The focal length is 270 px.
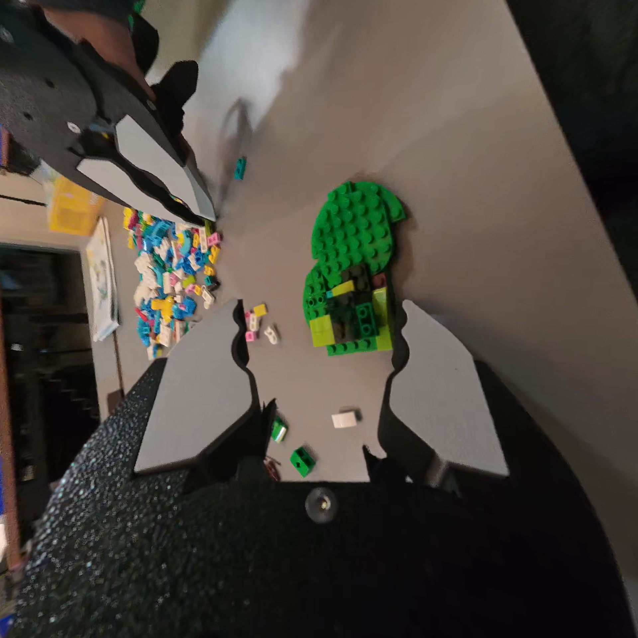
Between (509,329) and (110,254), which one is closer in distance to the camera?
(509,329)

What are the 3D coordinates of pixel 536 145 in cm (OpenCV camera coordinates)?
(8.7, -7.0, 10.8)

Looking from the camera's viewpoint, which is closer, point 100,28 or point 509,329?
point 509,329

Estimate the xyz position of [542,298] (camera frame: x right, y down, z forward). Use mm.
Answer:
(91, -8, 108)

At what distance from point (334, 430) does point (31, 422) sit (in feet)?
5.676

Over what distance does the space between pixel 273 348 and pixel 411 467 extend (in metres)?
0.155

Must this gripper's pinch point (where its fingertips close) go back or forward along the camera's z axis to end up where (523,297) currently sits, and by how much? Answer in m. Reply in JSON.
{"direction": "back", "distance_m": 0.032}

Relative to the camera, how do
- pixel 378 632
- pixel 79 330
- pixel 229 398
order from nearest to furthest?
pixel 378 632 < pixel 229 398 < pixel 79 330

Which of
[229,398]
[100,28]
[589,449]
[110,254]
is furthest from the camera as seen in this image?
[110,254]

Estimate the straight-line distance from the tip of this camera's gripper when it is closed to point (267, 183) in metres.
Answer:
0.123

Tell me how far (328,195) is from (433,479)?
15.2 centimetres

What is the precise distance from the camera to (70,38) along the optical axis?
146 millimetres

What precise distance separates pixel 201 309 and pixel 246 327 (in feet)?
0.596

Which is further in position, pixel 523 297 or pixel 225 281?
pixel 225 281

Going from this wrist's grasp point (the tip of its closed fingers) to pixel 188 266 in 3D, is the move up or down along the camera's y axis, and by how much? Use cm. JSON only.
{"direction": "up", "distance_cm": 4.7}

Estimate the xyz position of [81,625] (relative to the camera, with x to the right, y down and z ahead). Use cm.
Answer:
(-3.3, 4.2, 3.7)

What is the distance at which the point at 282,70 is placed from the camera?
193mm

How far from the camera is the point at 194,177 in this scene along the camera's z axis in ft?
0.697

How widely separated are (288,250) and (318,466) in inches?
6.14

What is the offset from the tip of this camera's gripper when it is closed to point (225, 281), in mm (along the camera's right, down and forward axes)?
(-88, -26, 107)

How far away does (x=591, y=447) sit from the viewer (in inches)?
3.98

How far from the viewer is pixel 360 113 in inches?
6.13

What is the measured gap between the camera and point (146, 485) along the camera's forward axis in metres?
0.056

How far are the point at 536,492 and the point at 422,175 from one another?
13.6 cm

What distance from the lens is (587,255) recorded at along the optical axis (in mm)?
100

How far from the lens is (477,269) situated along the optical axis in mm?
123

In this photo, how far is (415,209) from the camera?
139mm
